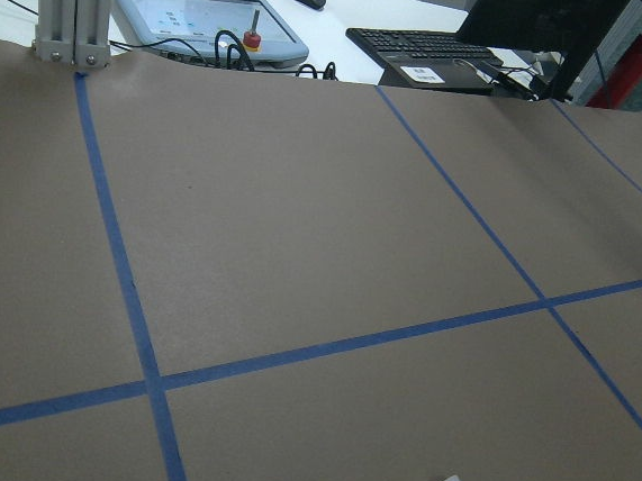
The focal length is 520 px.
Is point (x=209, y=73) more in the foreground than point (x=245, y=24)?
yep
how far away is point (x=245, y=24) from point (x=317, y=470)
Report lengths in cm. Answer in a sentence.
Point (x=245, y=24) lies at a distance from point (x=317, y=470) of about 82.4 centimetres.
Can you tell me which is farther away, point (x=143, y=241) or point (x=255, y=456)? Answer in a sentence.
Of the pair point (x=143, y=241) and point (x=255, y=456), the one farther out is point (x=143, y=241).
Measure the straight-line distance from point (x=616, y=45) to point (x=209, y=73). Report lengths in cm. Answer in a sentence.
The distance separating point (x=616, y=45) and point (x=209, y=73) is roughly 100.2 centimetres.
